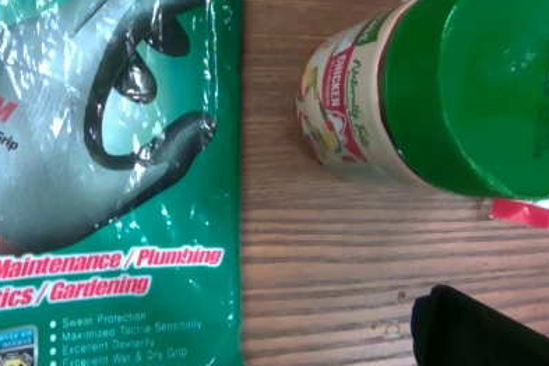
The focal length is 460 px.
The distance from the camera to the green glove pack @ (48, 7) is 16 cm.
The TCP must translate sideways to align with the green glove pack, by 5 cm to the left.
Before approaching the green-lidded jar, the arm must first move 7 cm to the right and 3 cm up.
Looking down the gripper's axis, the fingertips are behind the green-lidded jar by 4 cm.
Looking through the wrist camera, the vertical separation between the gripper's forward line and the green glove pack is 5 cm up.
